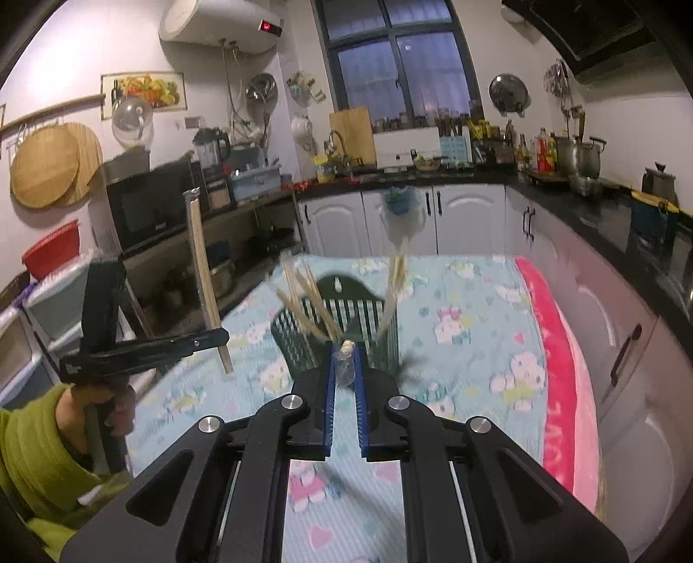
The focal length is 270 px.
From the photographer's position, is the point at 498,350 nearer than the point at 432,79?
Yes

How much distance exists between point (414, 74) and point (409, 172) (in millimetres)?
910

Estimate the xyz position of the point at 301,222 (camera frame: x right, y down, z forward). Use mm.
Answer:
(-275, -404, 1674)

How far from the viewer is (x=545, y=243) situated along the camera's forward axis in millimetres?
692

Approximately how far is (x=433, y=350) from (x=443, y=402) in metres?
0.111

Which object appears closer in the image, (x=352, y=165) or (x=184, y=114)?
(x=184, y=114)

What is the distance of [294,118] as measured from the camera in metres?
1.661

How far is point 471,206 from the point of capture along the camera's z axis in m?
1.270

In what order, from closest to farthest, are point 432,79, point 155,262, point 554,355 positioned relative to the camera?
point 554,355 → point 155,262 → point 432,79

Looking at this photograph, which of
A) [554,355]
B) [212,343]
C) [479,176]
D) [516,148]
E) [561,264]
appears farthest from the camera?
[516,148]

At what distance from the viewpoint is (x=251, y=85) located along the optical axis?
55.81 inches

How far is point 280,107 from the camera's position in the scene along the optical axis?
1591 mm

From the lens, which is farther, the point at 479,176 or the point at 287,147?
the point at 287,147

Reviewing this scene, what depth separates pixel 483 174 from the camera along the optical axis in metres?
1.207

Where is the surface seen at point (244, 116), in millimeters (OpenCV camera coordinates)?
(-713, -1211, 1533)

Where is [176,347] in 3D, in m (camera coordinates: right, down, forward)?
(-0.139, 0.052, 0.185)

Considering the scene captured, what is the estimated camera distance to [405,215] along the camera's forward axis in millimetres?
1436

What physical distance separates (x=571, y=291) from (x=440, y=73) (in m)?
1.889

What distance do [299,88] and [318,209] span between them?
105.3cm

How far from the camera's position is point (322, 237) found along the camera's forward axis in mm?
1686

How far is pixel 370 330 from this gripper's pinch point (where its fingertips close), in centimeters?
28.1

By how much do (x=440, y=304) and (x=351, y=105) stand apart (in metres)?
1.977

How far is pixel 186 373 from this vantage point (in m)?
0.469

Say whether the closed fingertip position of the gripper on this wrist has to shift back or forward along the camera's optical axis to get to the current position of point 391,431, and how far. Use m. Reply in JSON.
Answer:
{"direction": "back", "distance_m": 0.064}

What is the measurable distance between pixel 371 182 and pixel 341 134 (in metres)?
0.687

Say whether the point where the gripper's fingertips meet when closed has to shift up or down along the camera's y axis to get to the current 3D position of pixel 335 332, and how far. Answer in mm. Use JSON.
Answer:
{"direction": "down", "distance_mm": 35}

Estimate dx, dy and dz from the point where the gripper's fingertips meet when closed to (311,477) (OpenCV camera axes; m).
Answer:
(-0.041, 0.196, 0.130)
